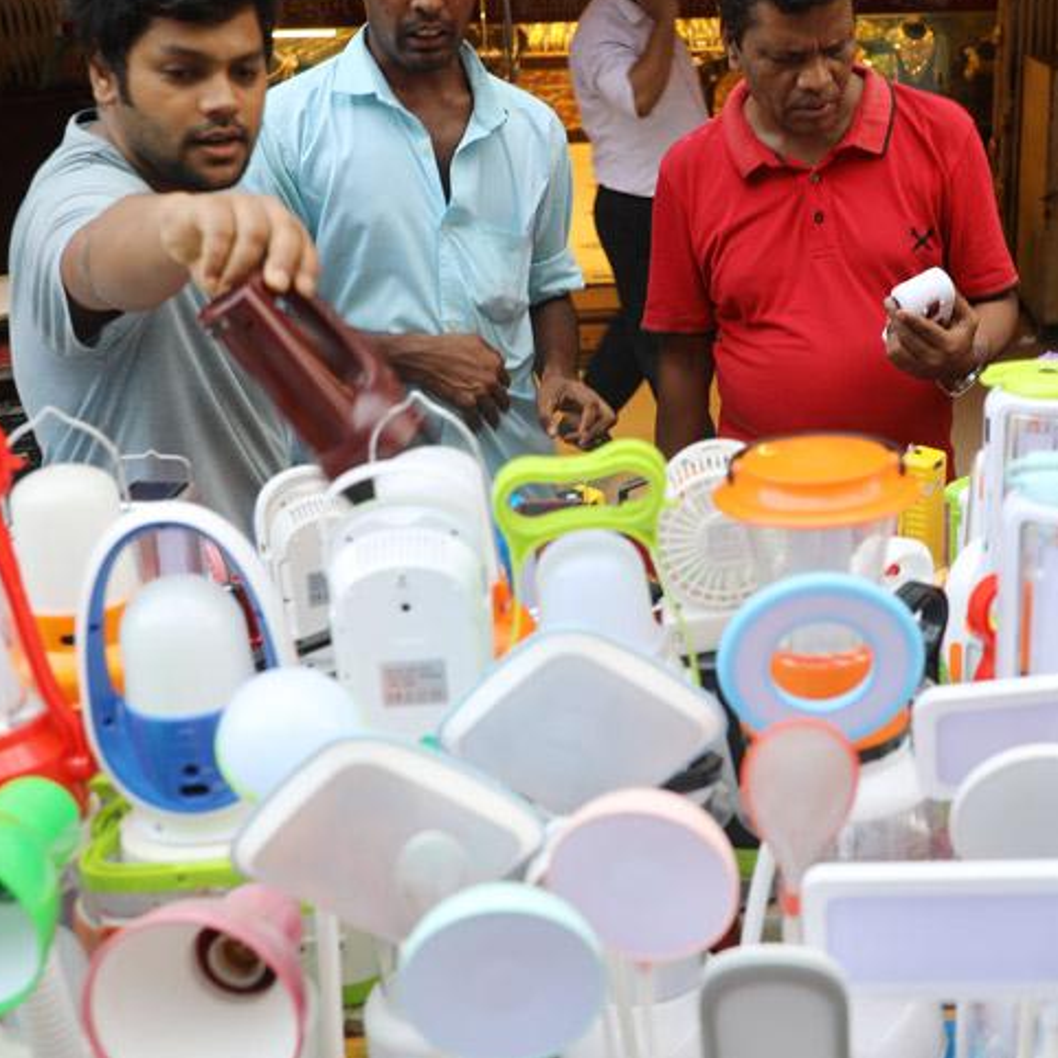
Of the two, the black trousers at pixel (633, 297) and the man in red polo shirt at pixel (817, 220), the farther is the black trousers.
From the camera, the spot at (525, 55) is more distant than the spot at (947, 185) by 3.15 meters.
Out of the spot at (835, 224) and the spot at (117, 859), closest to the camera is the spot at (117, 859).
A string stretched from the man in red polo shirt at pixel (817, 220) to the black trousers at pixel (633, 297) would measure 1.71 meters.
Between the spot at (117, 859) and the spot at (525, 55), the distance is 4.74 meters.
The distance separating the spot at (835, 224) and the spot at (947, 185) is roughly 0.19 meters.
